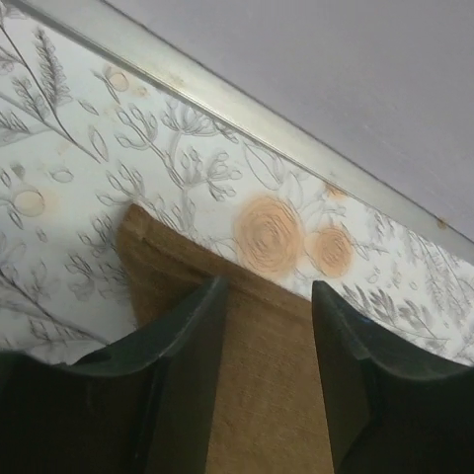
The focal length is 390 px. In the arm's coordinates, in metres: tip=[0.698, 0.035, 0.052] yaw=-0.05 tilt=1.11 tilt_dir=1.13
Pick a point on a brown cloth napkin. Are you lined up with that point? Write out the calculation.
Brown cloth napkin: at (270, 430)
Spot straight below the gripper: (235, 286)
Gap right in the image ≈ 0.022 m
Gap up in the image ≈ -0.066 m
Image right, in the arm's axes = (cos(yaw), sin(yaw)) = (cos(-0.05), sin(-0.05)) = (0.999, -0.050)
Image up, in the arm's axes = (-sin(yaw), cos(yaw)) = (0.050, 0.999)
Move = gap right × image right + gap up × image up = 0.022 × (0.999, -0.050) + (-0.066) × (0.050, 0.999) = (0.019, -0.067) m
Target = tip + move = (0.698, 0.035) + (0.019, -0.067) = (0.717, -0.032) m
Length of the move = √(0.019² + (-0.067)²) = 0.070 m
Lined up (within 0.02 m)? 0.070 ≥ 0.02, so no
